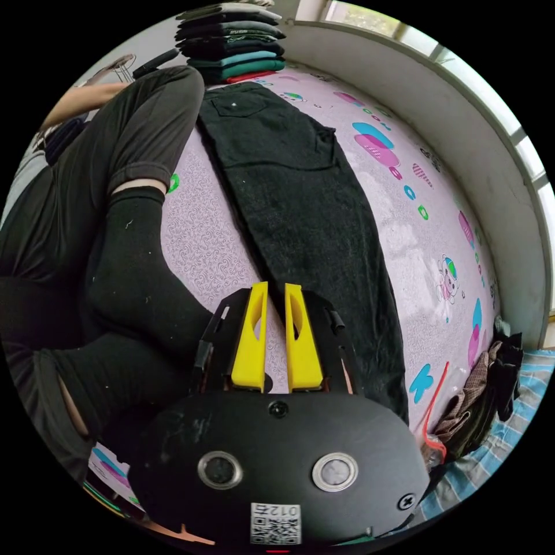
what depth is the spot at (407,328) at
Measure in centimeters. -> 27.4
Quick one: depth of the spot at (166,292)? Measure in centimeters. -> 16.0
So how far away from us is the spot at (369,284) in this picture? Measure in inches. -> 10.5
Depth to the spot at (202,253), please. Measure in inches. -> 9.6
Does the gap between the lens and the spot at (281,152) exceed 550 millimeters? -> no
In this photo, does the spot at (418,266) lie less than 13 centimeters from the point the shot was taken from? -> no
